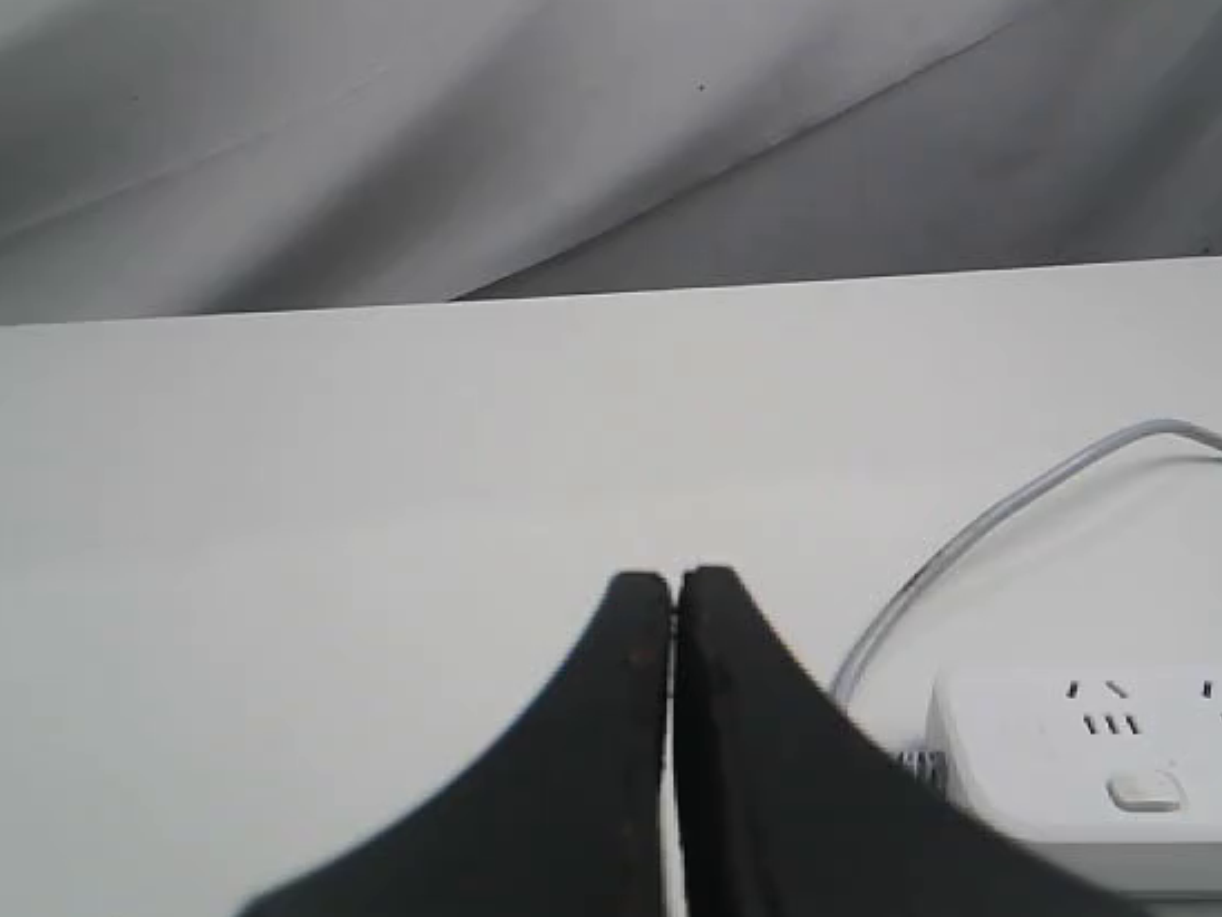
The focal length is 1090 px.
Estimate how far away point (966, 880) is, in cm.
6.1
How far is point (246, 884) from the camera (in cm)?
32.2
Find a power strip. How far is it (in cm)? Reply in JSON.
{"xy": [1167, 782], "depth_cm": 30.9}
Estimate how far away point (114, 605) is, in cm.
43.3
